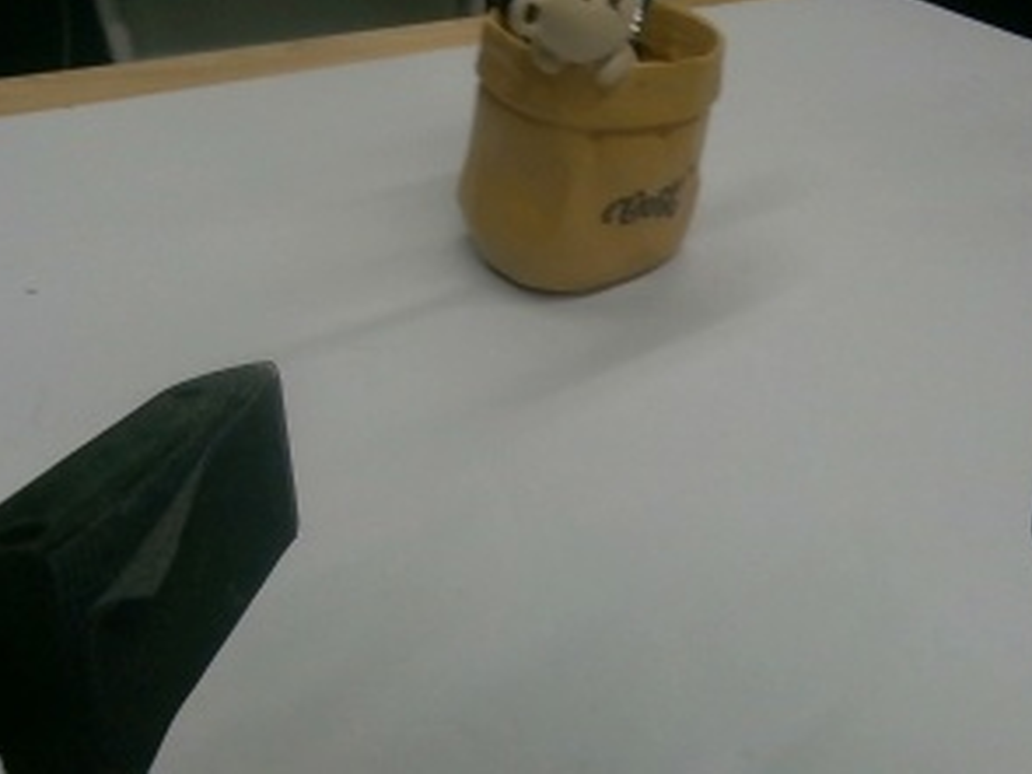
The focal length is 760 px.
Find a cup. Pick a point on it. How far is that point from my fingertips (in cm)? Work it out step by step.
Where the fingertips would meet: pixel (654, 406), depth ~ 11.4 cm
Cup: pixel (578, 183), depth ~ 22.8 cm
Ahead = object depth - fingertip depth = 22.8 - 11.4 = 11.4 cm
Right of the fingertips ~ -1.3 cm
Down from the fingertips ~ -5.9 cm
Distance = sqrt(ahead**2 + right**2 + down**2) = sqrt(11.4**2 + (-1.3)**2 + (-5.9)**2) = 12.9 cm
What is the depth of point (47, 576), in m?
0.053
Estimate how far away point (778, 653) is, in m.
0.165
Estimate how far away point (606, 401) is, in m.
0.220
